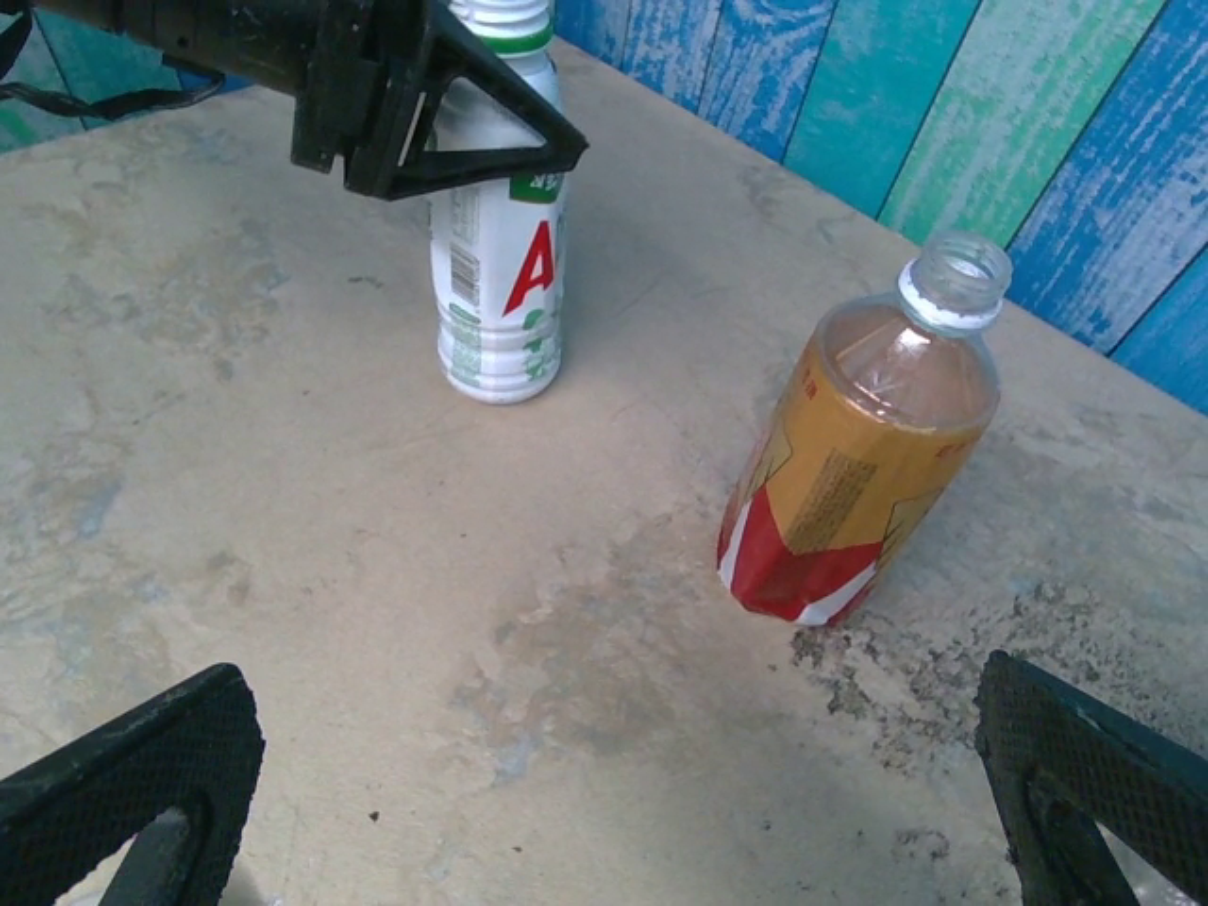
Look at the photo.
Question: A vertical line sweeps across the photo from right to left. Which does it reach last, the amber bottle @ (859,453) or the white bottle @ (495,284)?
Answer: The white bottle.

Question: After a quarter turn clockwise, is the amber bottle @ (859,453) above or below the white bottle @ (495,284)?
Answer: Below.

